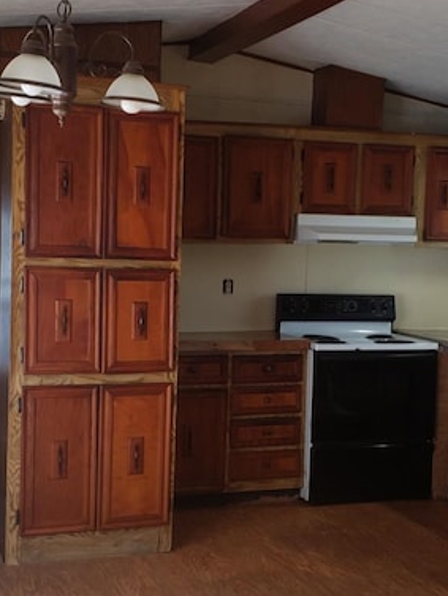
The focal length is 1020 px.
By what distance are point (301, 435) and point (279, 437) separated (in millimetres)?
132

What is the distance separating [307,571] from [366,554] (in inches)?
15.8

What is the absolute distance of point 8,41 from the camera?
474 centimetres

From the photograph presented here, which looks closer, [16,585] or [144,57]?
[16,585]

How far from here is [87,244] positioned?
4618 mm

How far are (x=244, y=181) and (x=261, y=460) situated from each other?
1.57 m

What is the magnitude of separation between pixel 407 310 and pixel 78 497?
2.72 meters

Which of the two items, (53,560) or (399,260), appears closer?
(53,560)

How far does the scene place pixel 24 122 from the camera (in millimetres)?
4476

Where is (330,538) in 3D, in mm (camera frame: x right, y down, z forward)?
(533, 1208, 5096)

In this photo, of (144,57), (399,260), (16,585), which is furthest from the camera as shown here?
(399,260)

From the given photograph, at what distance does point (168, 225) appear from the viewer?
15.6 feet

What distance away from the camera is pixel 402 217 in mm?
6031

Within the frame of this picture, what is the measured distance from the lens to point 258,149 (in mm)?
5770

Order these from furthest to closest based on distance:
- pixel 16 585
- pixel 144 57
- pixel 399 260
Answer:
1. pixel 399 260
2. pixel 144 57
3. pixel 16 585

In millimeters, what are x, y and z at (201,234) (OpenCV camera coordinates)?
(-120, -351, 5714)

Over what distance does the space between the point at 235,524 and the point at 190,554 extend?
560 millimetres

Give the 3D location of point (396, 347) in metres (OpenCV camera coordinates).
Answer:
(0.98, 0.28, 5.78)

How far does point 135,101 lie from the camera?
3643 mm

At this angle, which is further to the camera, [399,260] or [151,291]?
[399,260]

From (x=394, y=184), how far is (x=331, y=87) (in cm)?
68

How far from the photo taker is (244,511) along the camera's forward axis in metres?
5.59

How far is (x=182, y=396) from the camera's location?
547cm
